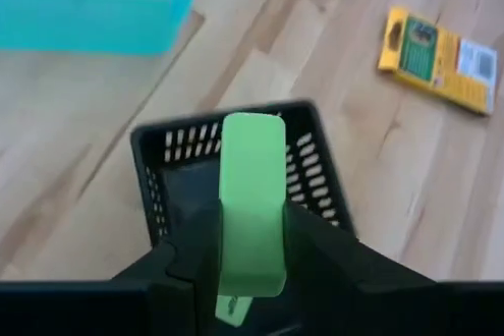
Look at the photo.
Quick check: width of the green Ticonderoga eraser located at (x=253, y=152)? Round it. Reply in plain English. Width-wise, the green Ticonderoga eraser located at (x=253, y=152) comes in at 2cm.
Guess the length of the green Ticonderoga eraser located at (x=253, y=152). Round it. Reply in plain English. The physical length of the green Ticonderoga eraser located at (x=253, y=152) comes to roughly 6cm.
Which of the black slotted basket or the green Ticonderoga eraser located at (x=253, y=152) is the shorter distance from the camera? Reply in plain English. In the comparison between the black slotted basket and the green Ticonderoga eraser located at (x=253, y=152), the closer to the camera is the green Ticonderoga eraser.
